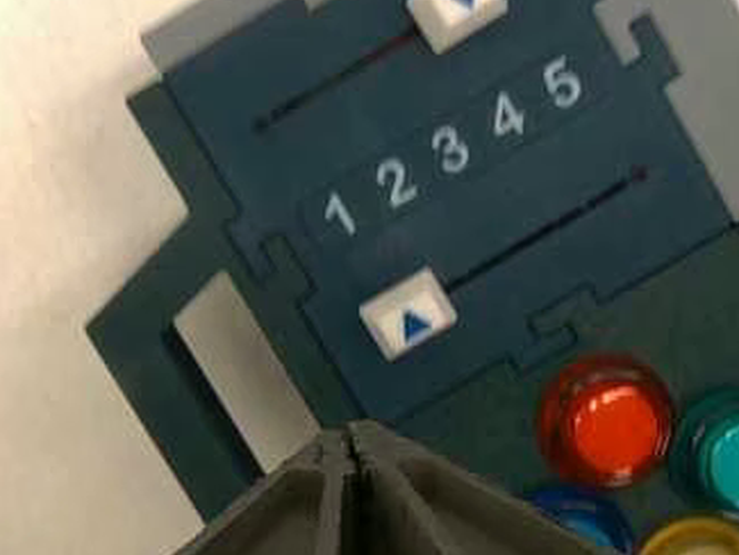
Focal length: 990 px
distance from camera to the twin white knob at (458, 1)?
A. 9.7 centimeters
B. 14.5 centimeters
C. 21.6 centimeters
C. 21.6 centimeters
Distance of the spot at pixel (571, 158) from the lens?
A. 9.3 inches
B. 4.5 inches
A. 9.3 inches
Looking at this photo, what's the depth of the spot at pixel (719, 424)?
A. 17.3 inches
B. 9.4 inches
B. 9.4 inches
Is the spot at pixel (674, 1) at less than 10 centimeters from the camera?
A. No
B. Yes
A. No
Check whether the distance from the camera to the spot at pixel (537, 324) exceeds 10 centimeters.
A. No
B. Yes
B. Yes
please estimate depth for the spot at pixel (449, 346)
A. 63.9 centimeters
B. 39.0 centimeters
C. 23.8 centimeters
C. 23.8 centimeters
